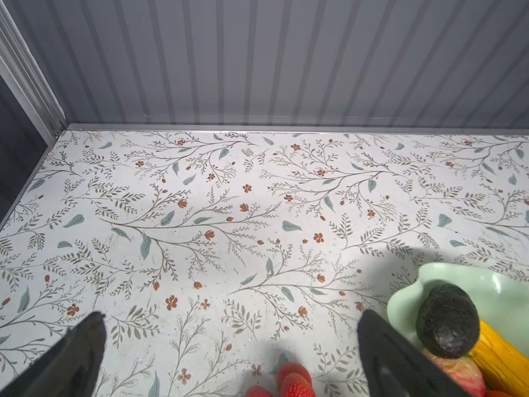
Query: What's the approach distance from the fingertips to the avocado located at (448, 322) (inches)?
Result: The along-axis distance from the fingertips to the avocado located at (448, 322) works out to 4.0 in.
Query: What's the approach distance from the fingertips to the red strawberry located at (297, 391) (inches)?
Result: The along-axis distance from the fingertips to the red strawberry located at (297, 391) works out to 2.6 in.
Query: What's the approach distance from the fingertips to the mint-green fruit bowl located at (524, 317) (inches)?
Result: The along-axis distance from the fingertips to the mint-green fruit bowl located at (524, 317) works out to 5.1 in.
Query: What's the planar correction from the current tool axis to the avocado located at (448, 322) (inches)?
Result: In gripper coordinates, pointing the fingers straight at the avocado located at (448, 322) calls for a shift of 8.6 in to the right and 5.6 in down.
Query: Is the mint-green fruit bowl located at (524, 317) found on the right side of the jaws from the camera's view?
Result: yes
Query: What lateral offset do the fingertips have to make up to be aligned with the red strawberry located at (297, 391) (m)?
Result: With respect to the gripper tips, the lateral displacement of the red strawberry located at (297, 391) is 0.063 m to the right.
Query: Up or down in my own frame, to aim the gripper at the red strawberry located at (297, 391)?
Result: In the gripper's frame, pointing straight at the red strawberry located at (297, 391) requires the gripper to move down.
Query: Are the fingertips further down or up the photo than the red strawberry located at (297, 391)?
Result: The fingertips are further up in the photo.
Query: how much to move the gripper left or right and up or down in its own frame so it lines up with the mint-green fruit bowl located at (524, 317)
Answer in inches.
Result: To center the mint-green fruit bowl located at (524, 317) on the tool axis, the gripper moves 13.3 in to the right and 6.9 in down.
